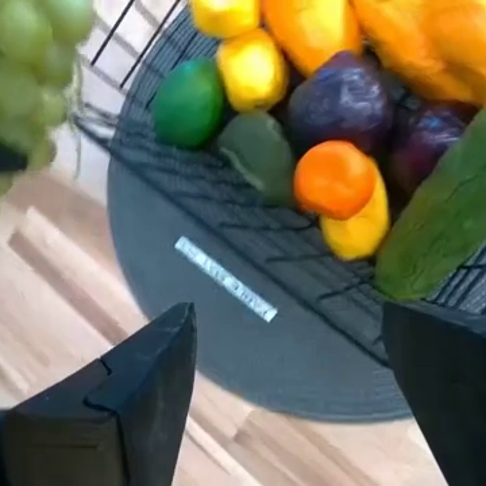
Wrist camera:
<question>Turning the picture 90 degrees clockwise into portrait, which half would hold the green cucumber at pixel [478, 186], the bottom or top? Format: JSON</question>
<answer>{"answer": "bottom"}</answer>
<question>If the aim is to nudge the green cucumber so it ends up nearer the small orange at pixel [334, 173], should the gripper contact the green cucumber on its left or right side from the camera's perspective? Format: JSON</question>
<answer>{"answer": "right"}</answer>
